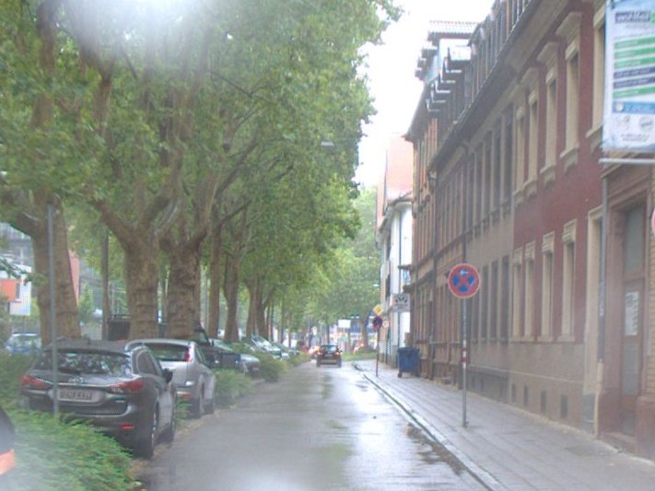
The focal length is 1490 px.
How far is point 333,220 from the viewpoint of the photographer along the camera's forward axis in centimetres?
7616

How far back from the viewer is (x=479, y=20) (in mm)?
15624

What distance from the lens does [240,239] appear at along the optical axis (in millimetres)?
72002

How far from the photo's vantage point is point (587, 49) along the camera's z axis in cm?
2610

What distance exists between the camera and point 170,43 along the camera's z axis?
4280cm

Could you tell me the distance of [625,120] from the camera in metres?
18.7

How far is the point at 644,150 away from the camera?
61.1 feet

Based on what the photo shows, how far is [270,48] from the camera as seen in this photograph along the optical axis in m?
37.4

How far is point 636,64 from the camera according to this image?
61.4 ft

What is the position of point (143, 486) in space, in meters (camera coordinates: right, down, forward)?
(-2.07, 2.59, 16.65)
